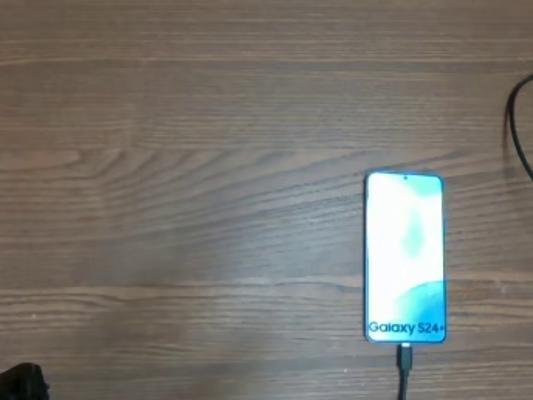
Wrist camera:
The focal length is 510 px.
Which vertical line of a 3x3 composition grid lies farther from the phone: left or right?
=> Left.
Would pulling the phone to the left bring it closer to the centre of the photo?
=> Yes.
